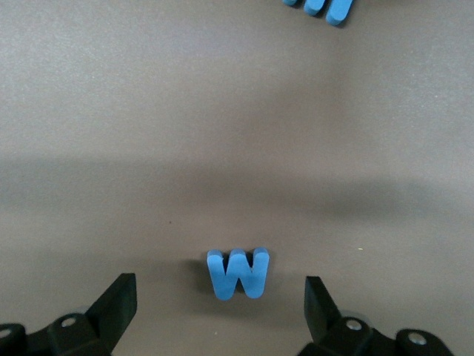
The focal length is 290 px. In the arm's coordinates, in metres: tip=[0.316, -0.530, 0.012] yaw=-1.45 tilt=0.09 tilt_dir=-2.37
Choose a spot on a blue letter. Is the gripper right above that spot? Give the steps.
Blue letter: at (252, 276)
Where the gripper would land: (221, 278)
Error right in the picture ≈ 0.019 m
Error up in the picture ≈ 0.000 m
Picture right, in the arm's axes = (cos(yaw), sin(yaw)) = (cos(-1.45), sin(-1.45)) = (0.121, -0.993)
Picture up, in the arm's axes = (-sin(yaw), cos(yaw)) = (0.993, 0.121)
Move = error right × picture right + error up × picture up = 0.019 × (0.121, -0.993) + 0.000 × (0.993, 0.121) = (0.002, -0.019) m
Target = tip + move = (0.316, -0.530) + (0.002, -0.019) = (0.318, -0.549) m
Distance to move = √(0.002² + (-0.019)²) = 0.019 m
Lined up (within 0.02 m)? 0.019 < 0.02, so yes
